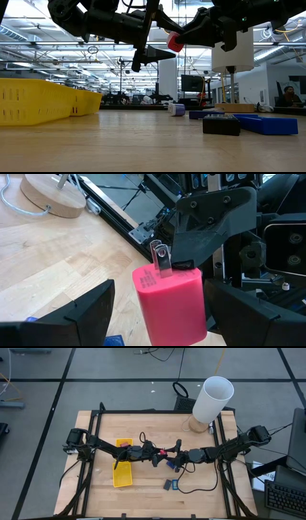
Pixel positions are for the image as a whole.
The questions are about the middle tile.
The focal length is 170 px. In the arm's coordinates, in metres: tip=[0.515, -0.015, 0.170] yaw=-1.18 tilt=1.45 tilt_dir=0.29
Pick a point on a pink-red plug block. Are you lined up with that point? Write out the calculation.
Pink-red plug block: pixel (170, 302)
Spot straight below the gripper: (158, 284)
Error right in the image ≈ -0.003 m
Error up in the image ≈ -0.027 m
Image right, in the arm's axes = (cos(yaw), sin(yaw)) = (cos(-1.18), sin(-1.18)) = (0.381, -0.925)
Image up, in the arm's axes = (-sin(yaw), cos(yaw)) = (0.925, 0.381)
Move = error right × image right + error up × image up = -0.003 × (0.381, -0.925) + (-0.027) × (0.925, 0.381) = (-0.026, -0.008) m
Target = tip + move = (0.515, -0.015) + (-0.026, -0.008) = (0.489, -0.023) m
Distance to move = √((-0.026)² + (-0.008)²) = 0.027 m
Lined up (within 0.02 m)? 0.027 ≥ 0.02, so no
